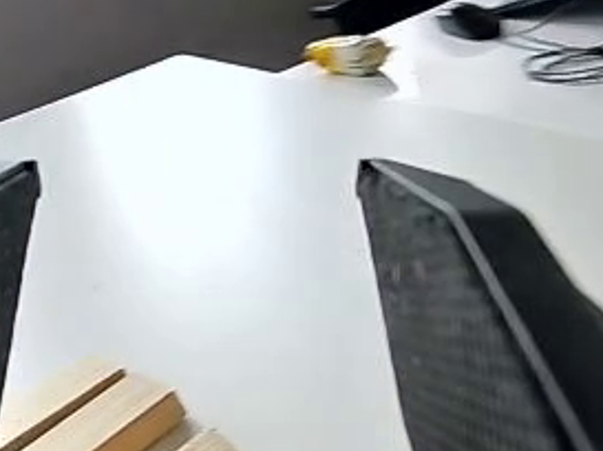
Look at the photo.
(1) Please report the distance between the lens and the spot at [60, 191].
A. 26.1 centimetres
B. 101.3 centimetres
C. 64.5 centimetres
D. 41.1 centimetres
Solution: C. 64.5 centimetres
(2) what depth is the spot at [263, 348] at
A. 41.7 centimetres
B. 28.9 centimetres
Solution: A. 41.7 centimetres
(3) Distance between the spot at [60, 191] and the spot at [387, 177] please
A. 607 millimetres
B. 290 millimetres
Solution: A. 607 millimetres
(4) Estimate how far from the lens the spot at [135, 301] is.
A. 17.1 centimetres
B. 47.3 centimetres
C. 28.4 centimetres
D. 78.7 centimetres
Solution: B. 47.3 centimetres
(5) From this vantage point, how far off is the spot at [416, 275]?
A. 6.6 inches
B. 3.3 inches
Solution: B. 3.3 inches
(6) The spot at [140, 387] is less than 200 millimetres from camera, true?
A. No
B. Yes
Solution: A. No
